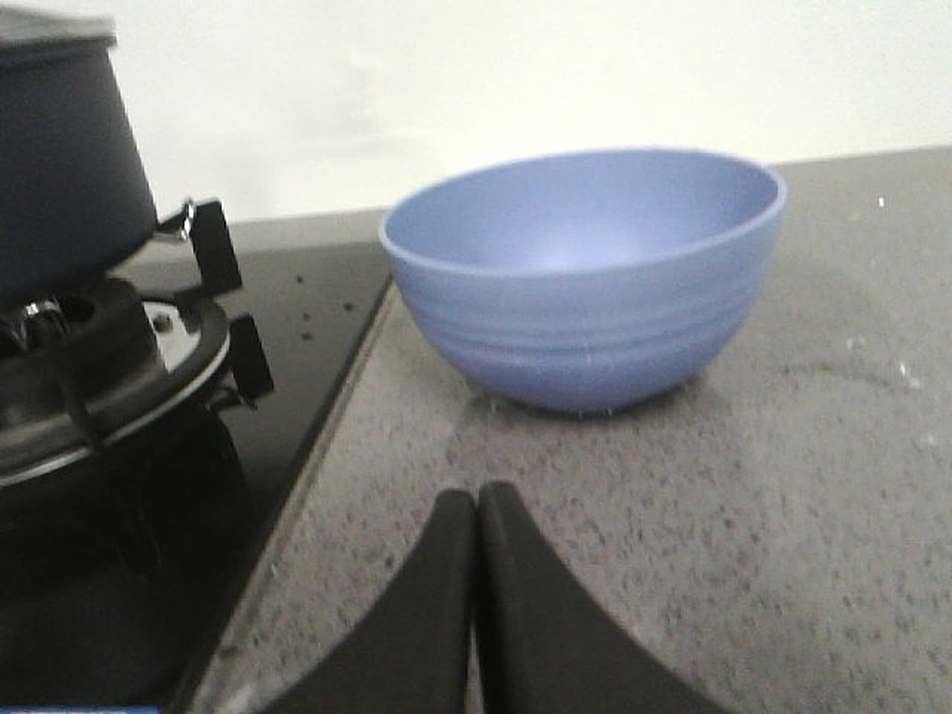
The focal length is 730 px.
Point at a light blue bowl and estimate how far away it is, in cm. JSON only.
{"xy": [576, 281], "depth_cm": 21.1}
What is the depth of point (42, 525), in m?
0.251
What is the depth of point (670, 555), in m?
0.210
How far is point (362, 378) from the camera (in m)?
0.330
